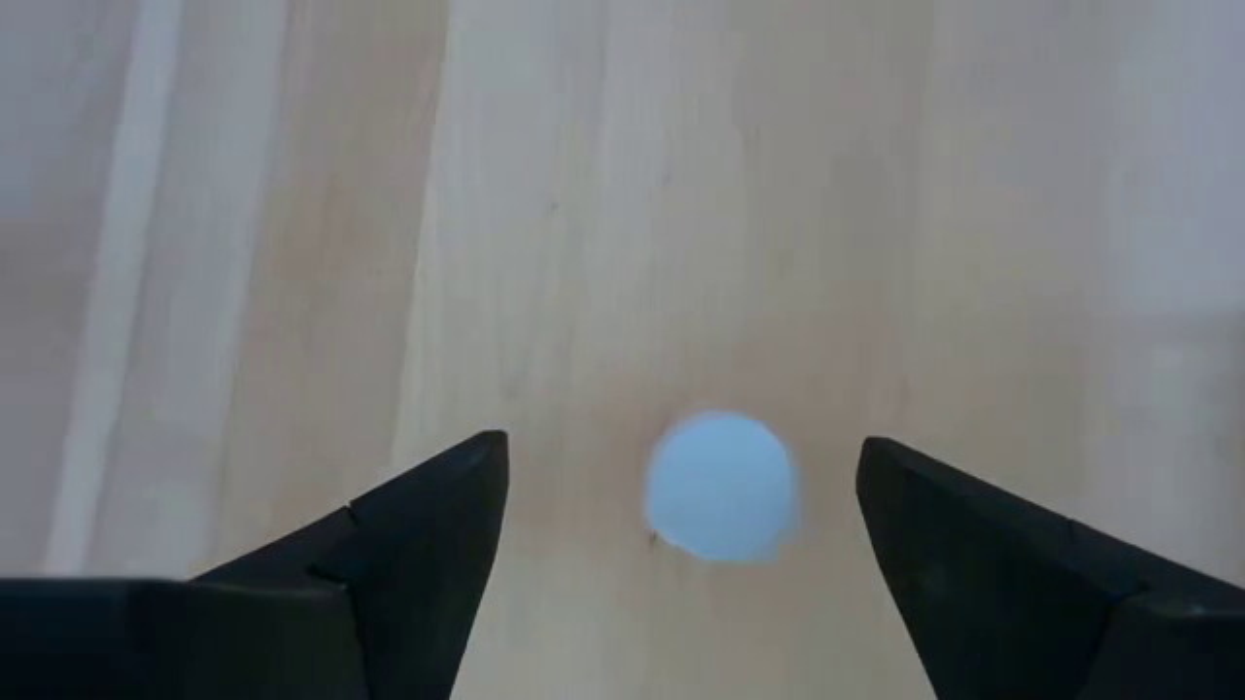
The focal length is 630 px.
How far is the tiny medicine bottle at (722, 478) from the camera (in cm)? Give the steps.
Actual size ≈ 2.6 cm
Edges: (722, 411), (722, 560)
Size in the image = 560 − 411 = 149 px
Distance = focal length × actual size ÷ size in the image = 630 × 2.6 ÷ 149 = 11.0 cm
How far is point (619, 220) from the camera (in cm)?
17.7
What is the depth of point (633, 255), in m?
0.18
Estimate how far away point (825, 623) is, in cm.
16.8
